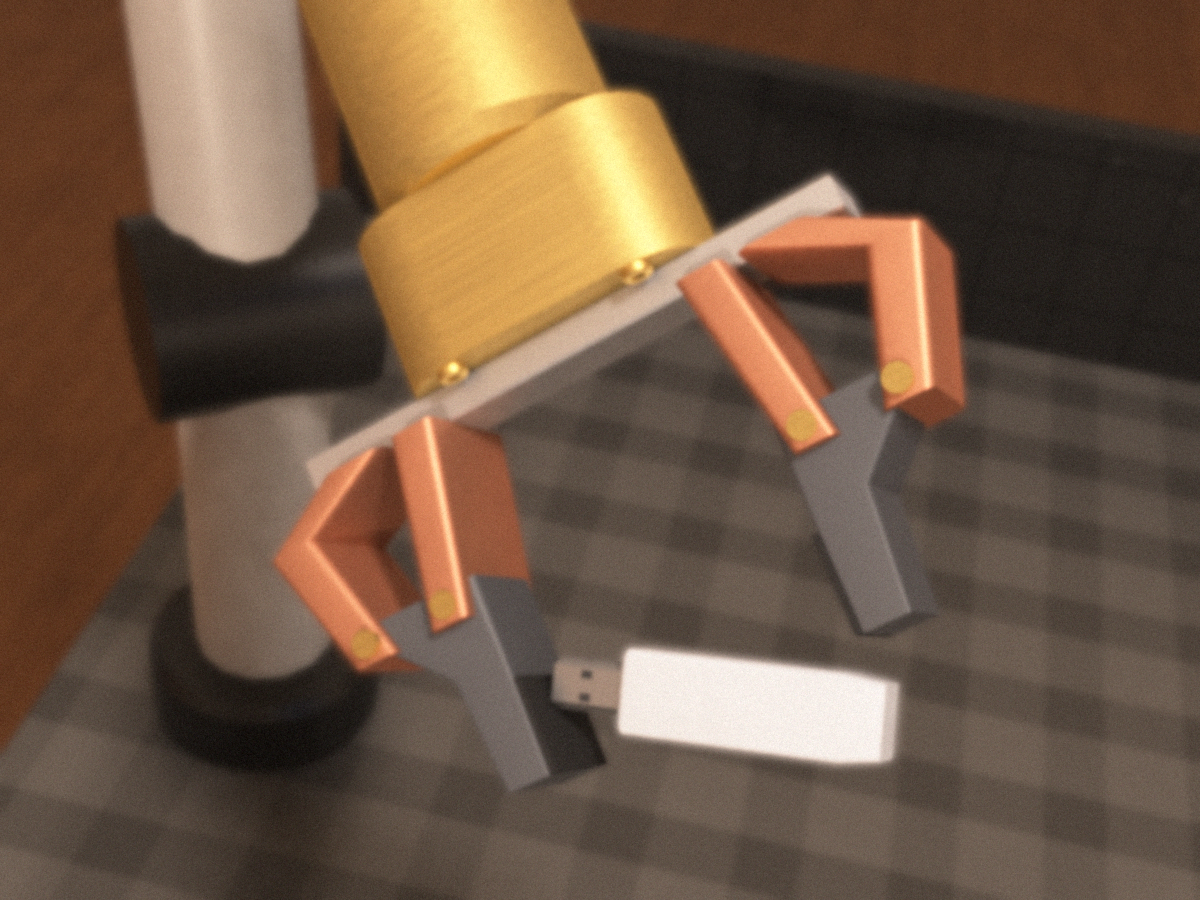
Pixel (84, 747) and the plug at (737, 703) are 44 centimeters apart.
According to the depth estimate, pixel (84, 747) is 62 centimeters from the camera.
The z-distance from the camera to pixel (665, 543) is 74 centimeters.
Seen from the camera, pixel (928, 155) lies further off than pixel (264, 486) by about 27 centimeters.
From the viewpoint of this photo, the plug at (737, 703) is 24 centimeters away.
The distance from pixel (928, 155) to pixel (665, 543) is 25 centimeters.
